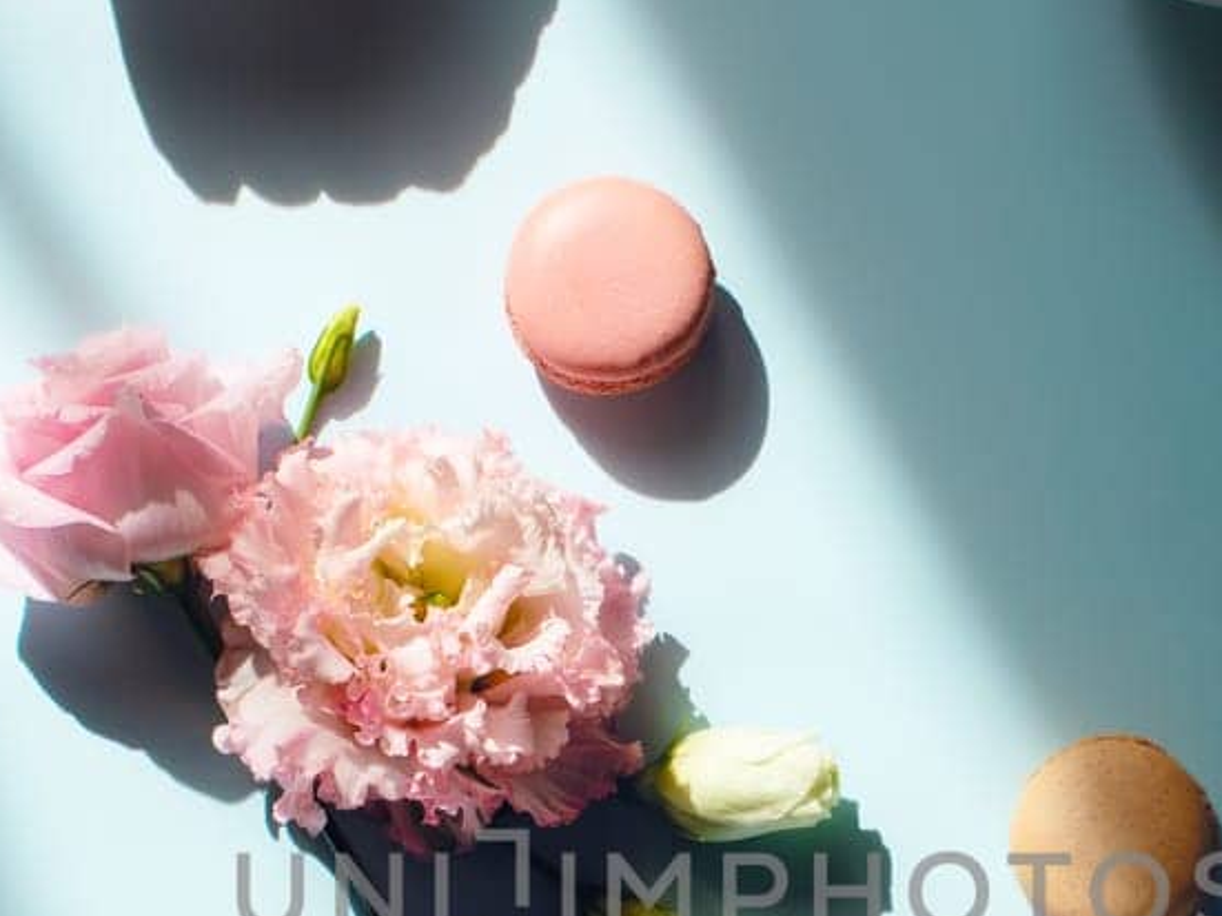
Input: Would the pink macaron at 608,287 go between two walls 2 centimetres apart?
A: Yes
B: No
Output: B
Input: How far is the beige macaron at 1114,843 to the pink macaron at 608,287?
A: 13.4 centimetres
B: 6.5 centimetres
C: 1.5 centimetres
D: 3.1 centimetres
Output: A
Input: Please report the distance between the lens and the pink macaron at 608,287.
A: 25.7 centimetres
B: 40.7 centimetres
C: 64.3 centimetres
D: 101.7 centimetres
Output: C
